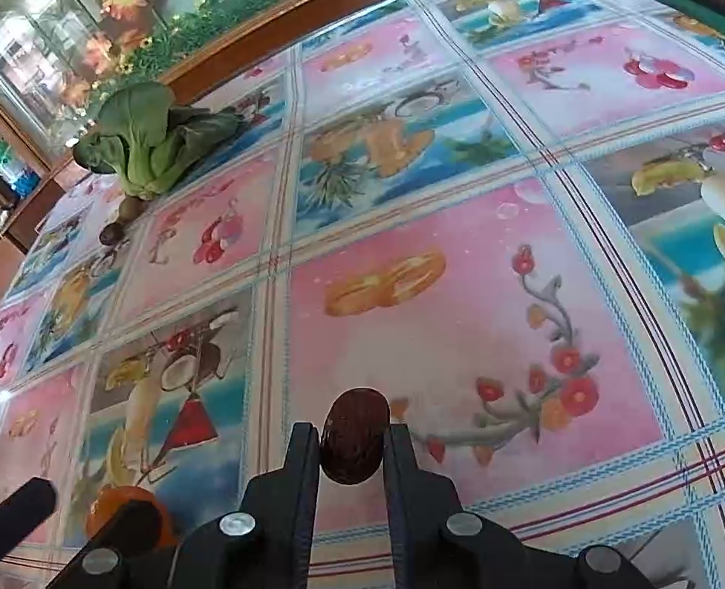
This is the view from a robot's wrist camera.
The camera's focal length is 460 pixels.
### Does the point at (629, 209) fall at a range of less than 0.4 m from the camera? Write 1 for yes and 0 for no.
1

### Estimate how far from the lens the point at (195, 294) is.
0.251 m, roughly.

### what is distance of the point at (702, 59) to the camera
0.197 m.

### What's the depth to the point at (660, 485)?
The point at (660, 485) sits about 0.098 m away.

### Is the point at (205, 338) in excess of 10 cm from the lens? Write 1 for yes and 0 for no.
1

